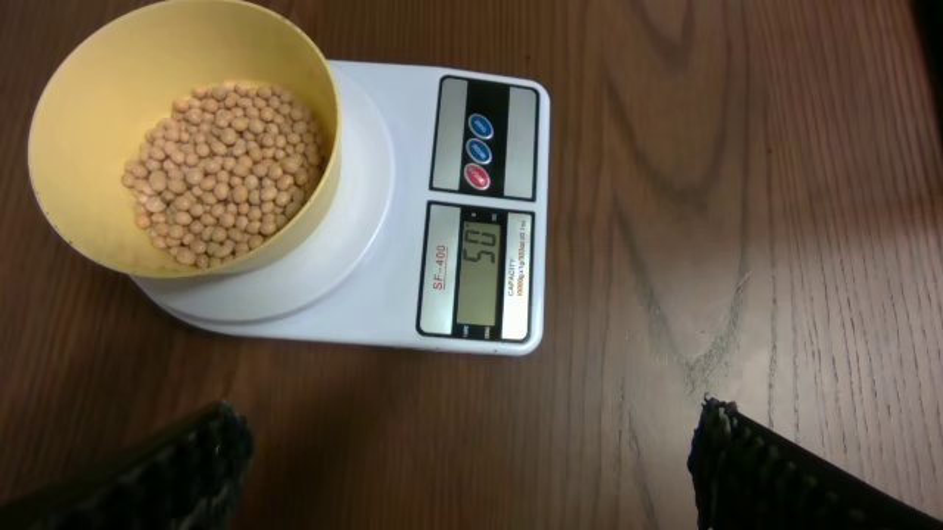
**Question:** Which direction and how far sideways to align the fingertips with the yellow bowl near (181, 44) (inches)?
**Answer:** About 5 inches left.

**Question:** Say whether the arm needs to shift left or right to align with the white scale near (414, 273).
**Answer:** Going by the photo, left.

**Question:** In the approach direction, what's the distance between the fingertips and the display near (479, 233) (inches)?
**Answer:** Approximately 6 inches.

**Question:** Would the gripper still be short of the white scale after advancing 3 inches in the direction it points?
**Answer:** Yes.

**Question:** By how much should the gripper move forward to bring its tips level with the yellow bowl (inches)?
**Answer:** It's 6 inches.

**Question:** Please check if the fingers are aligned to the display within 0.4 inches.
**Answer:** No.

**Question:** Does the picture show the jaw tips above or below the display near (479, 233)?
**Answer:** In the picture, the jaw tips are below the display near (479, 233).

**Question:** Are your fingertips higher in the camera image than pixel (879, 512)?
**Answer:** Yes.

